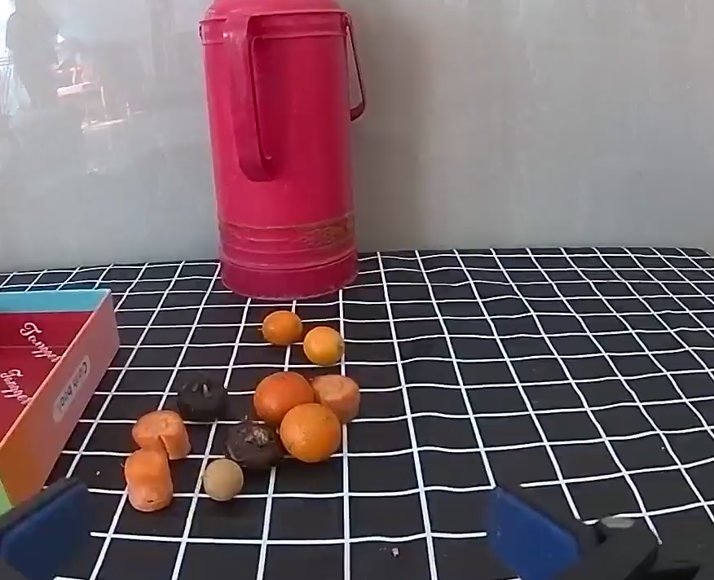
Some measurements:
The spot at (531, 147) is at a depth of 70.7 centimeters.
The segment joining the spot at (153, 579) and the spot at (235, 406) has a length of 16.8 centimeters.
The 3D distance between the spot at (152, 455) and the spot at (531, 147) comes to 56.9 centimeters.
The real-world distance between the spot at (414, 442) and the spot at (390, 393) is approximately 6.2 centimeters.
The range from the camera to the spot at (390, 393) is 45.0 centimeters.
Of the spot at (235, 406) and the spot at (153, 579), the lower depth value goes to the spot at (153, 579).
